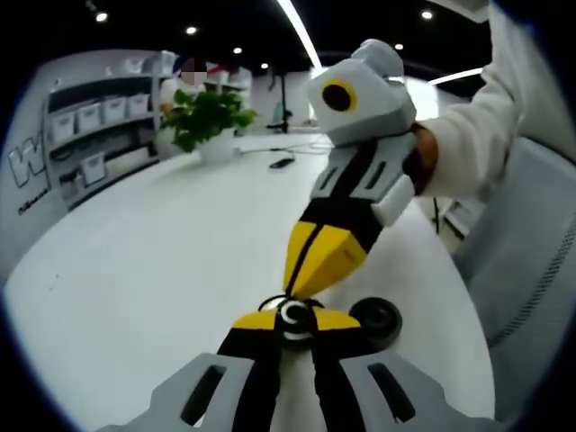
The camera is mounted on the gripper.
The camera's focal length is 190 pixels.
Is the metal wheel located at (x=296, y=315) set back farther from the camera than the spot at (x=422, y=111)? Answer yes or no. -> No.
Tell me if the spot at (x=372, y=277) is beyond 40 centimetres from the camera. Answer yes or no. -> No.
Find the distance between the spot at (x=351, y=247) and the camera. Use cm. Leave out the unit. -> 10.0
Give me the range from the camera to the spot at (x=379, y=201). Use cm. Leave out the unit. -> 9.8
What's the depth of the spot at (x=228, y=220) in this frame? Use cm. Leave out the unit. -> 27.7
